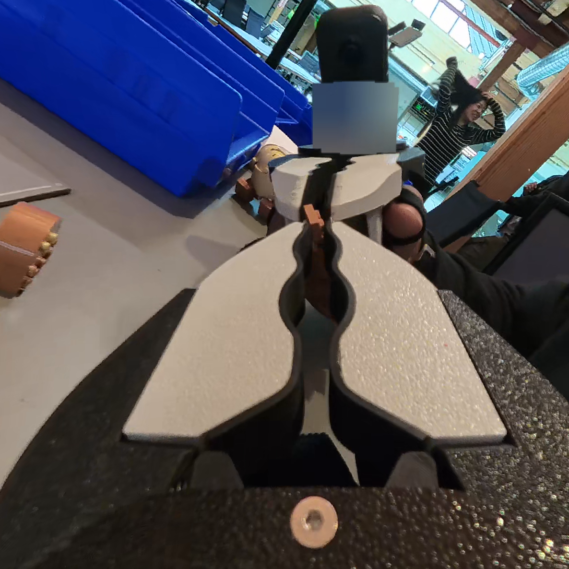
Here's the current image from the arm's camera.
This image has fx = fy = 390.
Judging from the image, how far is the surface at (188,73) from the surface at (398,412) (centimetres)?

About 28.0 centimetres.

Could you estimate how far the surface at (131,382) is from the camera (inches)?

About 3.0 inches.

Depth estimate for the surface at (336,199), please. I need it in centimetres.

About 15.2 centimetres.

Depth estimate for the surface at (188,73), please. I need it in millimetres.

About 270 millimetres.

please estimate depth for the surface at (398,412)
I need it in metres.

About 0.066 metres.

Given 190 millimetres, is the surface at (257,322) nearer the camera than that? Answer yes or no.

Yes.

